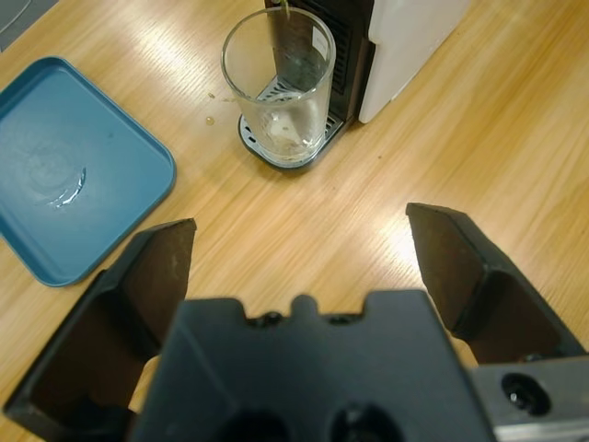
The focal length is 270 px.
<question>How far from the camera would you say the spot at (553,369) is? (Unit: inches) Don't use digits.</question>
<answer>two inches</answer>
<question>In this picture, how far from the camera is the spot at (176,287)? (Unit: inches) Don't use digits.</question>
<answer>four inches</answer>
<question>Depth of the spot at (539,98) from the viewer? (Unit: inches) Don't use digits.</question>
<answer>eleven inches</answer>
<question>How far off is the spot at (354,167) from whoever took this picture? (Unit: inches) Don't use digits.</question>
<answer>eleven inches</answer>
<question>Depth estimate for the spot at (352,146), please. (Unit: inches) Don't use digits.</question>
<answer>eleven inches</answer>
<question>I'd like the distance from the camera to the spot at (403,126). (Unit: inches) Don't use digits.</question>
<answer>eleven inches</answer>
